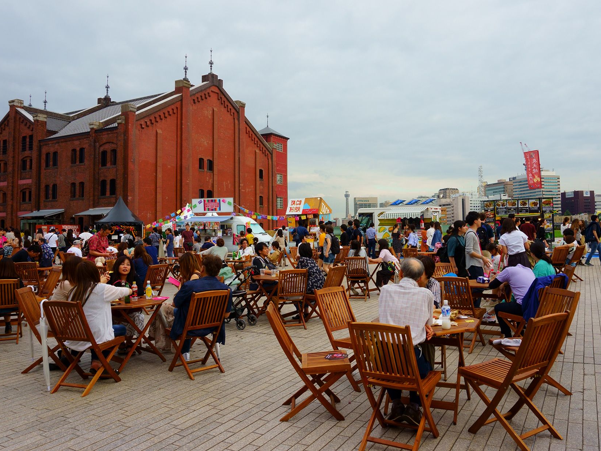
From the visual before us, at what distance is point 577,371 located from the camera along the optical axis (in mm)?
5178

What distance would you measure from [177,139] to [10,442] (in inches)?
1342

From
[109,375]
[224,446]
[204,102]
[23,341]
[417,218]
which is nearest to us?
[224,446]

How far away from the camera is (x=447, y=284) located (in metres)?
6.28

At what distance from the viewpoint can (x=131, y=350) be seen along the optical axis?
207 inches

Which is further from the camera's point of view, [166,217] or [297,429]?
[166,217]

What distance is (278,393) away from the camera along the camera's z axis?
4685 mm

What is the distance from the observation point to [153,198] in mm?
34018

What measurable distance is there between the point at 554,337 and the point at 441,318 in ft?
3.10

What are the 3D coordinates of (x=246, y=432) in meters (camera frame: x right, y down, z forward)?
(-0.46, 1.76, 3.76)

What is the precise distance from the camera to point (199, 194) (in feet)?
122

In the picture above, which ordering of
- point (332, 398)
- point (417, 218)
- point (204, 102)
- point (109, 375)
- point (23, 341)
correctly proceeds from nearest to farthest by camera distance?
point (332, 398) < point (109, 375) < point (23, 341) < point (417, 218) < point (204, 102)

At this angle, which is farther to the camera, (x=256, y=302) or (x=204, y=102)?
(x=204, y=102)

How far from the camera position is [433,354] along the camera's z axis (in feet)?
13.9

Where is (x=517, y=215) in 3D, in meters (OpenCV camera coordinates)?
(13.29, -0.63, 27.17)

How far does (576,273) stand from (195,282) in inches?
553

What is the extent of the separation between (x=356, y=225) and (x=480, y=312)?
9.96m

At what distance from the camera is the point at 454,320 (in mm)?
4591

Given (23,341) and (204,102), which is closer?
(23,341)

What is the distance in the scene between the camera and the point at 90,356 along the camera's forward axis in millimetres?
6077

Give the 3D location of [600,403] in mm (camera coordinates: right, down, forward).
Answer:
(2850, 1694, 4239)

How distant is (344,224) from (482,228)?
29.0 feet

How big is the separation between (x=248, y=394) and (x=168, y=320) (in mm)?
1958
